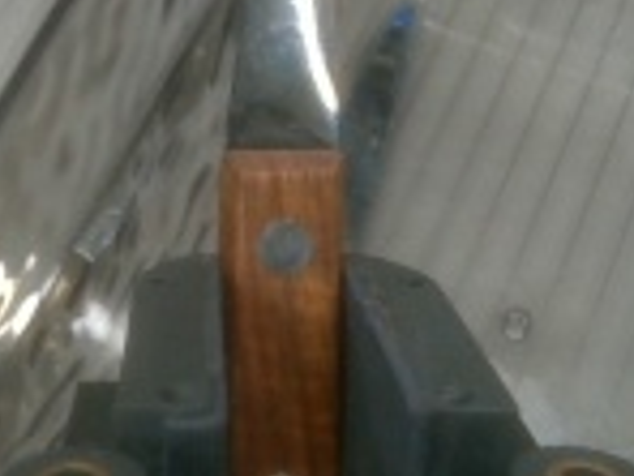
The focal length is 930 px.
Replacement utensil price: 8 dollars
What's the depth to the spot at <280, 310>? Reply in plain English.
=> The camera depth at the spot at <280, 310> is 8.4 centimetres.
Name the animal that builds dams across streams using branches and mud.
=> The beaver
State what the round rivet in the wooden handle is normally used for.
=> It is normally used to fasten the handle to the metal part of the tool.
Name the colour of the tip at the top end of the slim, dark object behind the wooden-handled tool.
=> The tip is blue.
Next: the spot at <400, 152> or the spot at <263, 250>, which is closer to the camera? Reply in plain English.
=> Comparing the spot at <400, 152> with the spot at <263, 250>, the nearer to the camera is the spot at <263, 250>.
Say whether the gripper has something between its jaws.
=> Yes, it does.
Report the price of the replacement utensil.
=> The replacement utensil costs 8 dollars.
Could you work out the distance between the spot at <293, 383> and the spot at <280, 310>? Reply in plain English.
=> From the spot at <293, 383> to the spot at <280, 310> it is 0.7 centimetres.
